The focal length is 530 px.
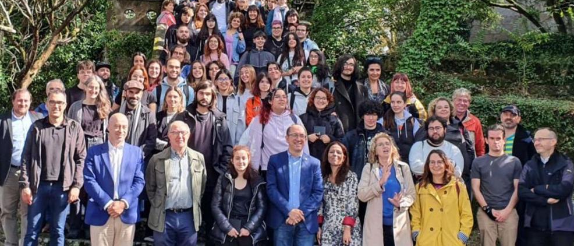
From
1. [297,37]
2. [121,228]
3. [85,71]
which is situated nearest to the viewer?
[121,228]

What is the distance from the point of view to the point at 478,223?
5.45 metres

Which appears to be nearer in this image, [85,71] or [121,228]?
[121,228]

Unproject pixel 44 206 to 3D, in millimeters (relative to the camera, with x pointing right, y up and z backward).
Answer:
(-2321, -800, -5095)

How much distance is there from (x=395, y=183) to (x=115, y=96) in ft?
13.3

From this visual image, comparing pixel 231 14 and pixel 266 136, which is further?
pixel 231 14

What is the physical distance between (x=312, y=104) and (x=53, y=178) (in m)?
2.80

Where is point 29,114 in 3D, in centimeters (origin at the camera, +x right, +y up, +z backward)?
(-283, 9, -586)

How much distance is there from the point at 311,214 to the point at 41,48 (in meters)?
9.25

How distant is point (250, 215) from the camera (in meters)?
5.10

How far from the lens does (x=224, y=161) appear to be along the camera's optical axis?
18.4ft

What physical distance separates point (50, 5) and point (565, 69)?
10629 mm

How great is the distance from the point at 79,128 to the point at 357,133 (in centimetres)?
289

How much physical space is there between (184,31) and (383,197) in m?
4.98

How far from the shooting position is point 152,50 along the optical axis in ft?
40.8

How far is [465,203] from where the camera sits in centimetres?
504

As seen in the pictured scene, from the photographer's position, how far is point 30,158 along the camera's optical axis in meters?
5.02

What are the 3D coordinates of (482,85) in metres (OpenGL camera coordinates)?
(4.46, 0.86, -11.91)

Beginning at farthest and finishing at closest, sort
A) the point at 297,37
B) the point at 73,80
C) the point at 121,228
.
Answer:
the point at 73,80 → the point at 297,37 → the point at 121,228

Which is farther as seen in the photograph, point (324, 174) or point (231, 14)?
point (231, 14)

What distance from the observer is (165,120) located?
5.70 metres

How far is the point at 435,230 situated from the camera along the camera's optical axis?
4994 mm

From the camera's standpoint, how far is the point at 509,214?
5.33m
